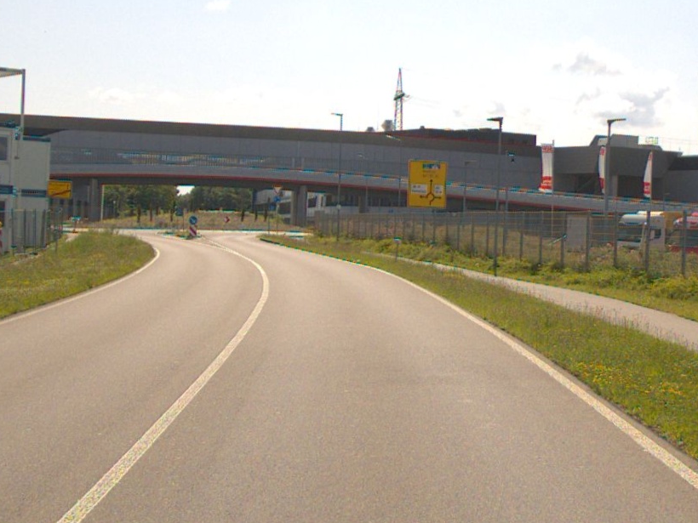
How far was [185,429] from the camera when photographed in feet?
34.0

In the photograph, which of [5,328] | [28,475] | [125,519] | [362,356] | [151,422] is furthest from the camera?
[5,328]

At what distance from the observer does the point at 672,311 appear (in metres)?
26.9

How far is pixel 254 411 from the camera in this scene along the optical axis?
11282 mm

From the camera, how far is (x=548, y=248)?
146 feet

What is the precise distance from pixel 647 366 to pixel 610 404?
3597 millimetres

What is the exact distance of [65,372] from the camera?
14.2 m

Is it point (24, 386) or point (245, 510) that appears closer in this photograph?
point (245, 510)

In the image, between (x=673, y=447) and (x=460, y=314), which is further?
(x=460, y=314)

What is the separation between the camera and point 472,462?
8.85 m

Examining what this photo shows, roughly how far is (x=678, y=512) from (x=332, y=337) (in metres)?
11.3

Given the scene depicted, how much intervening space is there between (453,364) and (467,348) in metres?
1.93

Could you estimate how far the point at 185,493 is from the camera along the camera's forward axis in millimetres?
7892

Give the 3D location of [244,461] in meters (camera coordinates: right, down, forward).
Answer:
(-0.67, 1.22, 8.93)

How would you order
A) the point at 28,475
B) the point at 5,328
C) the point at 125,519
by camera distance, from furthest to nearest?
the point at 5,328, the point at 28,475, the point at 125,519

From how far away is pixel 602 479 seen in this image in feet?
27.7

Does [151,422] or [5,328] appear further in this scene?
[5,328]

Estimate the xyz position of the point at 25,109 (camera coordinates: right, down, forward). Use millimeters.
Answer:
(-15706, -7074, 67767)

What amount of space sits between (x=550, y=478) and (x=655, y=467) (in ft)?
2.52

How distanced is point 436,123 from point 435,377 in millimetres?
57004

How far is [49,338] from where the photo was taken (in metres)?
18.2

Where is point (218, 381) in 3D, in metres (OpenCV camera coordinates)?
(-1.25, 1.10, 13.35)

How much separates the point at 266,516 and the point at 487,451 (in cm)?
249
